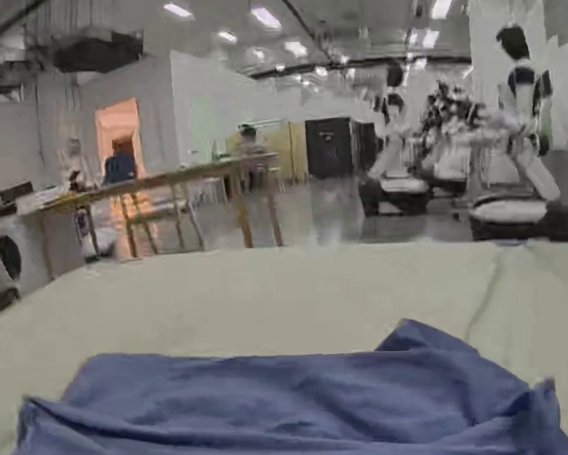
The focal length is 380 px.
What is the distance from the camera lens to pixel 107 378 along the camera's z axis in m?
0.51

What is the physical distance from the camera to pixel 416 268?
0.81 metres

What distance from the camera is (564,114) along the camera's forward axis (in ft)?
9.44

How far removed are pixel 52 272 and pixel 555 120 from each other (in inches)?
176.32

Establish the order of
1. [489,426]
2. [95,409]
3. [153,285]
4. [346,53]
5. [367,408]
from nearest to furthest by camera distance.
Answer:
1. [489,426]
2. [367,408]
3. [95,409]
4. [153,285]
5. [346,53]

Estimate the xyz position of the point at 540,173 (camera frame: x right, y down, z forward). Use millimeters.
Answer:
(1596, -431, 2098)

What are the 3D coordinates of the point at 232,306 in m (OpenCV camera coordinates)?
(-0.103, 0.150, 0.745)

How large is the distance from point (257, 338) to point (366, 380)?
245mm

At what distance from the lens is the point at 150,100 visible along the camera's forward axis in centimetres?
714.6

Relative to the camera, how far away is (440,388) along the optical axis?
1.108ft

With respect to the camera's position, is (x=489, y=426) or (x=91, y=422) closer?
(x=489, y=426)

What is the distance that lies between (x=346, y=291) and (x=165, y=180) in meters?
1.58

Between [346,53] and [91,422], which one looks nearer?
[91,422]

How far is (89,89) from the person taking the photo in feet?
24.36

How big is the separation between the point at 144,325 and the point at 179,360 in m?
0.23

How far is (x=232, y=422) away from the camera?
37.2 centimetres

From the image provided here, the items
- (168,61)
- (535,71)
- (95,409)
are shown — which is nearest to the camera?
(95,409)

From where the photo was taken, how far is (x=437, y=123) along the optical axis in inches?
143.19

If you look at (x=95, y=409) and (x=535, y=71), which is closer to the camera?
(x=95, y=409)

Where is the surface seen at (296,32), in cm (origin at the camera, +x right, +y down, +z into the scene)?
(5.2, -432.6, 804.5)

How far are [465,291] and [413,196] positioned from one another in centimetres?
317.8

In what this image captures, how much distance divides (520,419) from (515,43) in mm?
2585

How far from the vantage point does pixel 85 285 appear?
1173mm
